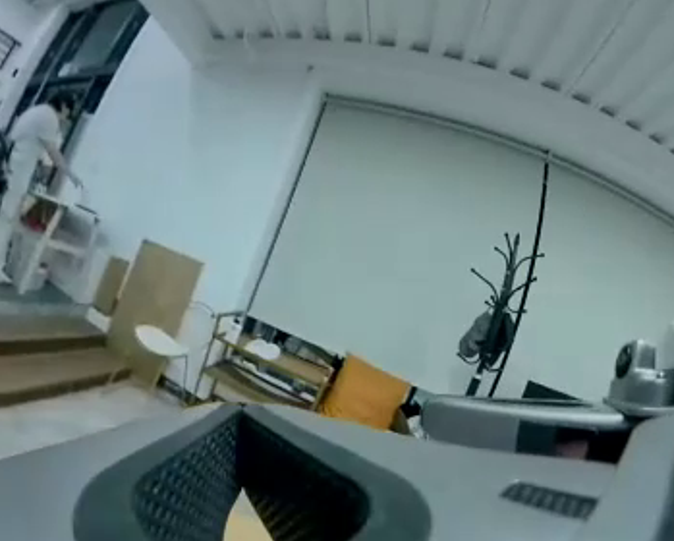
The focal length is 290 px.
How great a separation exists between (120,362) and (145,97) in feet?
8.07

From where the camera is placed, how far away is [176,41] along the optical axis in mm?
1793

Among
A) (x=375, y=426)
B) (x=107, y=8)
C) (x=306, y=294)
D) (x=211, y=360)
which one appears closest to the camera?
(x=375, y=426)

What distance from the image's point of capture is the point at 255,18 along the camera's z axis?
1.81m

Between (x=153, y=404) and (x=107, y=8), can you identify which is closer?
(x=153, y=404)

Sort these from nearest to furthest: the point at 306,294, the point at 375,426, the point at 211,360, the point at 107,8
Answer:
the point at 375,426 → the point at 211,360 → the point at 306,294 → the point at 107,8

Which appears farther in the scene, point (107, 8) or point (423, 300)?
point (107, 8)

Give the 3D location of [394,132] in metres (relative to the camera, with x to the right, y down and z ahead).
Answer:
(0.466, -1.008, 2.133)

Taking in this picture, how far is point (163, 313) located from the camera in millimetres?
1815

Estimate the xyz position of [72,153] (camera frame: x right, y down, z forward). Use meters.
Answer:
(-3.135, -1.501, 2.465)

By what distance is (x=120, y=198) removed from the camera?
201.0 centimetres

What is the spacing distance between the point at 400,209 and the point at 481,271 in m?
0.67

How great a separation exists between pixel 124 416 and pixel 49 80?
16.935 ft

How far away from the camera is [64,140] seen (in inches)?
99.32

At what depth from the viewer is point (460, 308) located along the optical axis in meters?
1.94

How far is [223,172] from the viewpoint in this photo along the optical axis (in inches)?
77.60

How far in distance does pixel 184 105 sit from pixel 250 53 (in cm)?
72.6

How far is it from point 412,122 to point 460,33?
70.5 cm

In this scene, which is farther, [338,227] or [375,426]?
[338,227]

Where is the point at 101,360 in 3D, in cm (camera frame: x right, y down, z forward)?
(-153.8, 64.2, 150.0)

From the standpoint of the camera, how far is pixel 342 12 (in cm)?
168.8

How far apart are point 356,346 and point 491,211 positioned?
1282 millimetres

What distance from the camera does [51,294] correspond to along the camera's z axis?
1.55m
